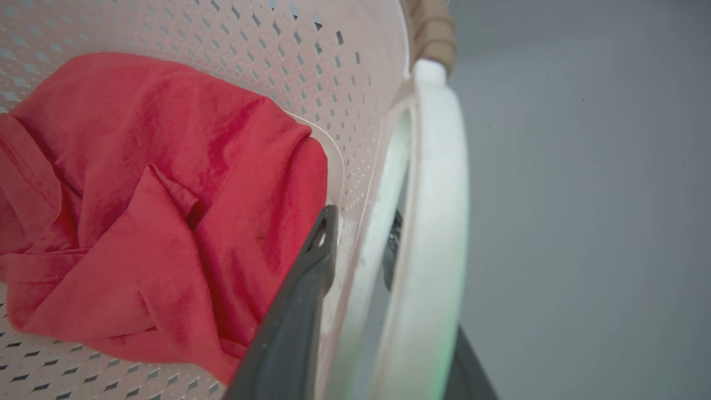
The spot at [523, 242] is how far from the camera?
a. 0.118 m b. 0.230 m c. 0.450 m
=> c. 0.450 m
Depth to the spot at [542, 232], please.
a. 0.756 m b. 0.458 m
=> b. 0.458 m
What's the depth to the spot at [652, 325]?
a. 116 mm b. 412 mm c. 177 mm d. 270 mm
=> b. 412 mm
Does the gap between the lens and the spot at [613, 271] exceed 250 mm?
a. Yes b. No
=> a. Yes
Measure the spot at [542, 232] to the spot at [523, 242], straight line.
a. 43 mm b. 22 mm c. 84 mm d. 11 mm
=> a. 43 mm
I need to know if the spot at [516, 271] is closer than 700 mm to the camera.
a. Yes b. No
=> a. Yes
